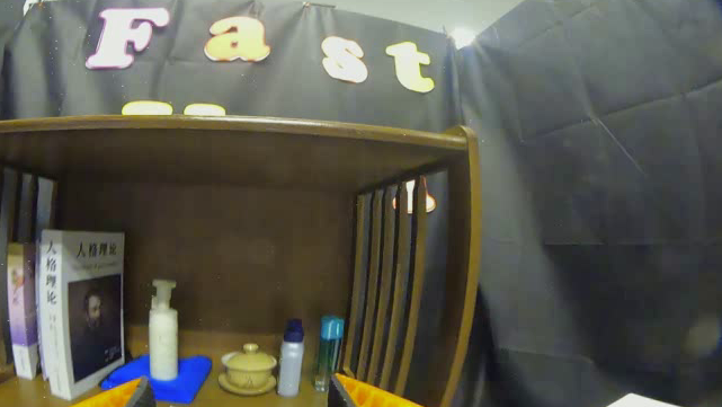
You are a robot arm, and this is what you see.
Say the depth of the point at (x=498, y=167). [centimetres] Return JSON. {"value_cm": 124.6}
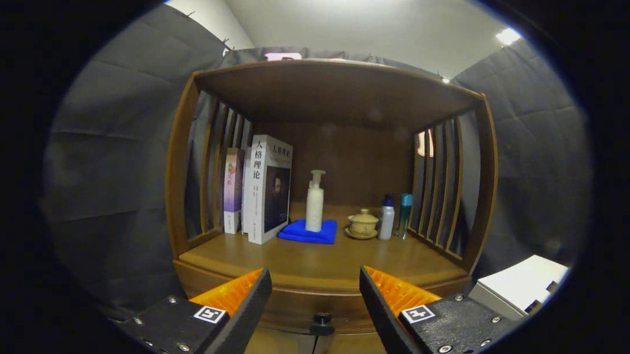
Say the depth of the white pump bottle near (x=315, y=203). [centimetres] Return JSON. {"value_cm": 47.7}
